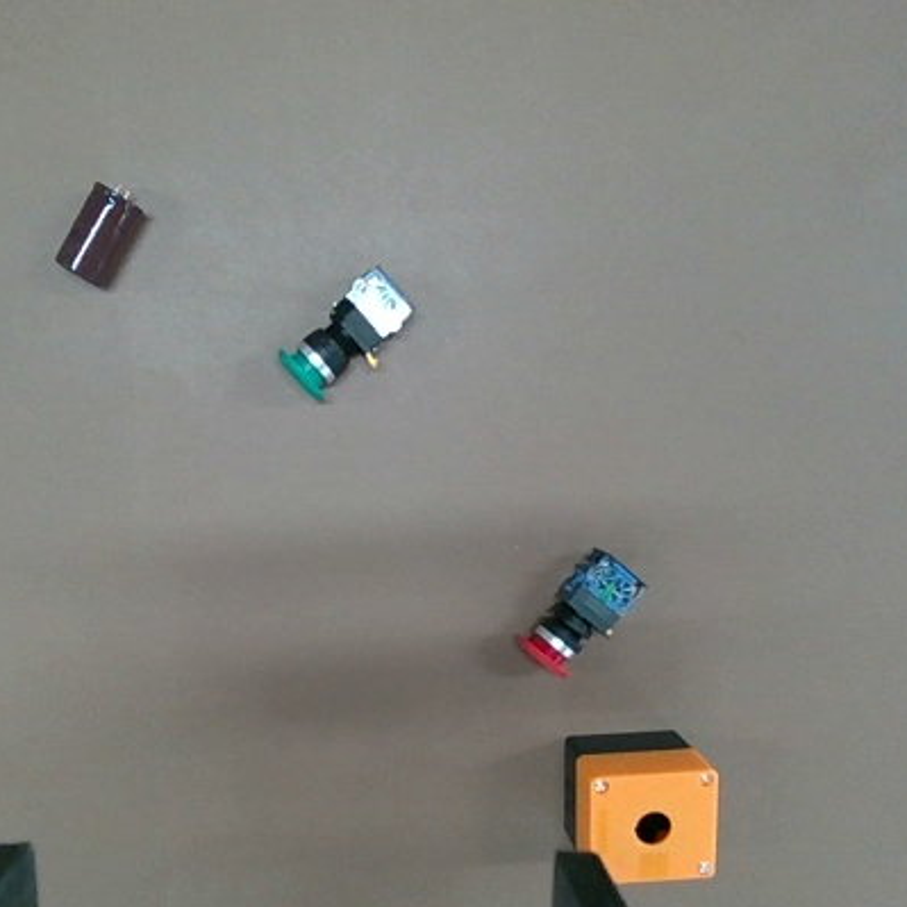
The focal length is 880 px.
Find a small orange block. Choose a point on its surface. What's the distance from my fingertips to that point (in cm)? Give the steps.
Where the fingertips would meet: at (302, 869), depth ≈ 16.4 cm
Small orange block: at (639, 789), depth ≈ 52.1 cm
Ahead = object depth − fingertip depth = 52.1 − 16.4 = 35.7 cm
Right of the fingertips ≈ 17.7 cm
Down from the fingertips ≈ 8.3 cm
Total distance = √(ahead² + right² + down²) = √(35.7² + 17.7² + 8.3²) = 40.7 cm
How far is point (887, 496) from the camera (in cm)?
55.2
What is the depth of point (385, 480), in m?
0.545
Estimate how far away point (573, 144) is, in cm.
51.0
